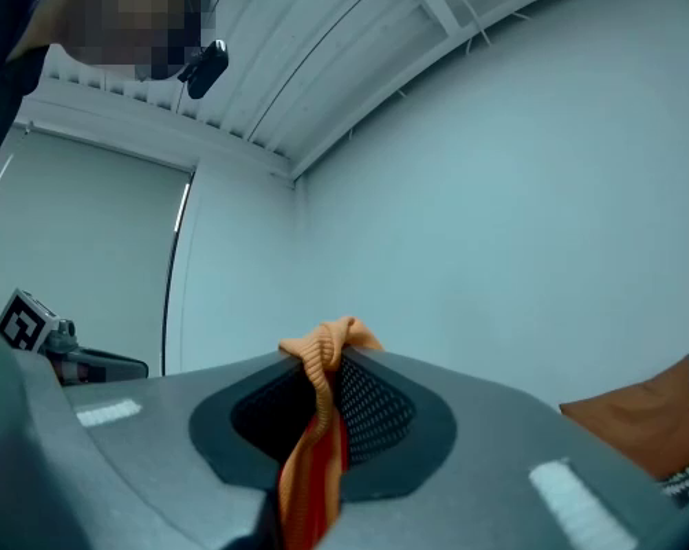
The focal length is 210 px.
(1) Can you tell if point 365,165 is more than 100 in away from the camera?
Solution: nope
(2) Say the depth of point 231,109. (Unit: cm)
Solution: 124.4
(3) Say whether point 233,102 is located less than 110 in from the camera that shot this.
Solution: yep
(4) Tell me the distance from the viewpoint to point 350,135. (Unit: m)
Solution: 1.552
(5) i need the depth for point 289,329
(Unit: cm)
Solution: 163.5
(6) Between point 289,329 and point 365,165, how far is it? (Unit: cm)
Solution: 140.6
